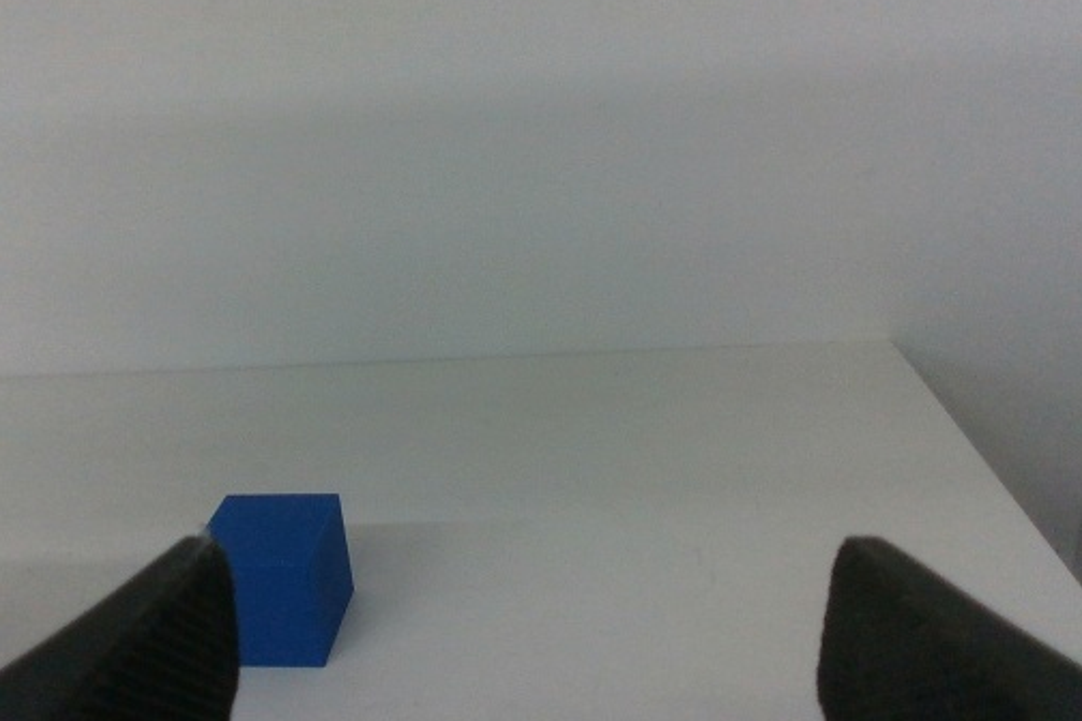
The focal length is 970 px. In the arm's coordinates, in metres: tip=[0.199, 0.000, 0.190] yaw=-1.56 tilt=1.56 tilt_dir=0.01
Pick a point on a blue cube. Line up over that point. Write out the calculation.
Blue cube: pixel (284, 578)
Going straight down, the gripper lands: below the picture
Error right in the picture ≈ -0.092 m
Error up in the picture ≈ 0.217 m
Picture right, in the arm's axes = (cos(yaw), sin(yaw)) = (cos(-1.56), sin(-1.56)) = (0.011, -1.000)
Picture up, in the arm's axes = (-sin(yaw), cos(yaw)) = (1.000, 0.011)
Move = error right * picture right + error up * picture up = -0.092 * (0.011, -1.000) + 0.217 * (1.000, 0.011) = (0.216, 0.094) m
Goal = tip + move = (0.199, 0.000) + (0.216, 0.094) = (0.415, 0.094) m
Length of the move = sqrt(0.216^2 + 0.094^2) = 0.236 m
Lined up already (within 0.02 m)? 0.236 >= 0.02, so no
